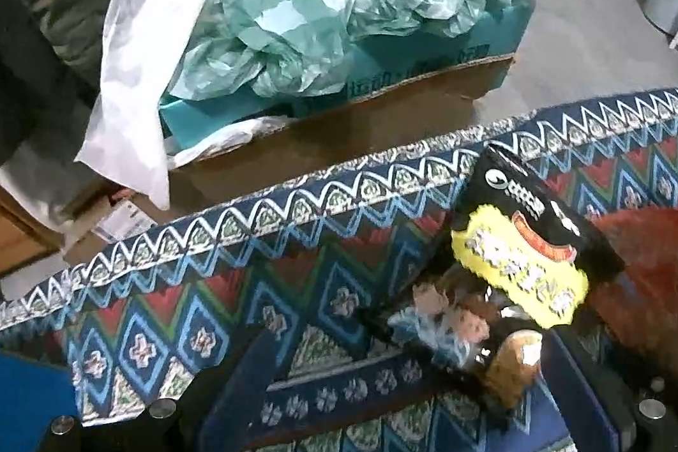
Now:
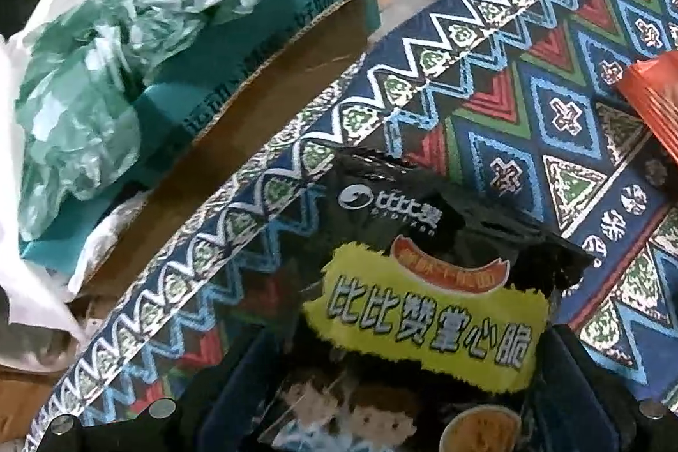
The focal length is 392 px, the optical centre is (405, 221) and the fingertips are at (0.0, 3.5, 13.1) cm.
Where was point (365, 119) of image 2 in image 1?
[532, 148]
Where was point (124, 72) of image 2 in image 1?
[346, 23]
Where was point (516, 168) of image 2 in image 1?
[598, 215]
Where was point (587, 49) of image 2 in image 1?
[657, 167]
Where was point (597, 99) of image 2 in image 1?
[651, 198]
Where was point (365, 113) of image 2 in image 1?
[533, 145]
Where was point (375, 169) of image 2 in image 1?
[521, 173]
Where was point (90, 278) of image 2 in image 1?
[201, 160]
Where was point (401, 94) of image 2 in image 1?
[555, 145]
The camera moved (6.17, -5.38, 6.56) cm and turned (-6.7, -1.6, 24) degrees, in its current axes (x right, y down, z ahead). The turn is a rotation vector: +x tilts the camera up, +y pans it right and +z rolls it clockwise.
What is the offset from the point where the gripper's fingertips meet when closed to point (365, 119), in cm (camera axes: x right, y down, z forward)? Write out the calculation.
Match in image 1: (532, 148)
Lens distortion: small
With the camera's turn undone = (532, 148) rotated by (6.7, 1.6, -24) degrees = (496, 49)
Shift in x = 496 - 365 = 131 px
Pixels from centre = 496 - 405 = 91 px
Depth = (focal length × move right - pixels from centre × move ahead) / shift = (392 × 6.17 - 91 × 6.56) / 131 = (2418.64 - 596.96) / 131 = 1821.68 / 131 = 13.9 cm
Right of the camera = (x - centre x) × depth / focal length = (365 - 405) × 13.9 / 392 = -1.4 cm
Down from the camera = (y - centre y) × depth / focal length = (119 - 221) × 13.9 / 392 = -3.6 cm
From the fingertips = (right, down, depth) - fingertips = (-1.4, -3.6, 13.9) - (0.0, 3.5, 13.1) = (-1.4, -7.1, 0.8) cm
If I closed now, would that point be between the fingertips? no
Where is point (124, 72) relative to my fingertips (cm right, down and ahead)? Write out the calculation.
Match in image 1: (346, 23)
Lens distortion: too large to triangulate
Depth ≈ 15.6 cm
Right of the camera ≈ -14.8 cm
Down from the camera ≈ -7.8 cm
From the fingertips = (right, down, depth) - fingertips = (-14.8, -7.8, 15.6) - (0.0, 3.5, 13.1) = (-14.8, -11.3, 2.5) cm
If I closed now, would that point be between the fingertips? no
